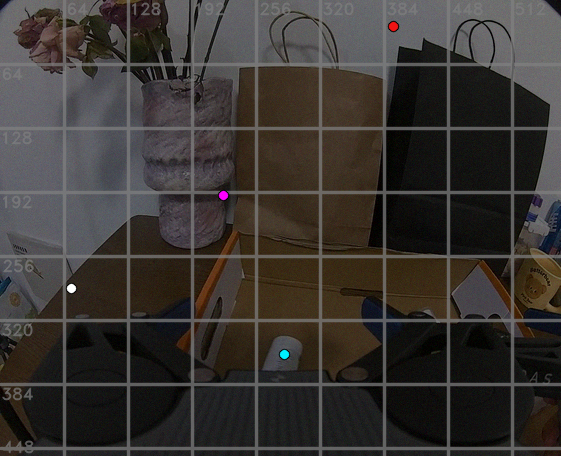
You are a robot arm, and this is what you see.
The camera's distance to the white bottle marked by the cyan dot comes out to 21 centimeters.
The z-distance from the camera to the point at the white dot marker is 27 centimeters.
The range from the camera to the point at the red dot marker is 28 centimeters.
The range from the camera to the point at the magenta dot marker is 39 centimeters.
